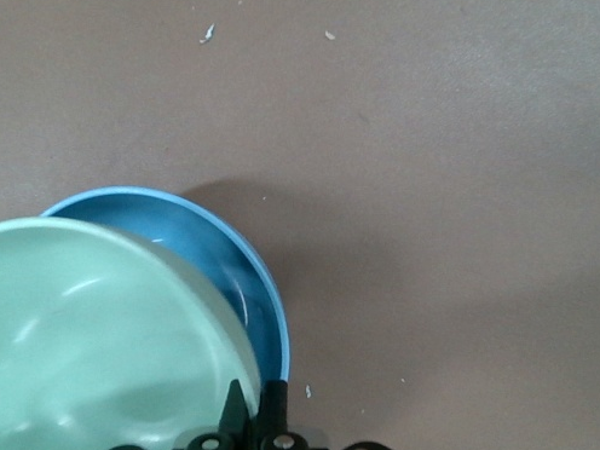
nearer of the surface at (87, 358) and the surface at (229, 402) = the surface at (229, 402)
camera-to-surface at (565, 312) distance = 8.3 in
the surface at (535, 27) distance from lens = 7.9 in
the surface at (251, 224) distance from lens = 8.9 in
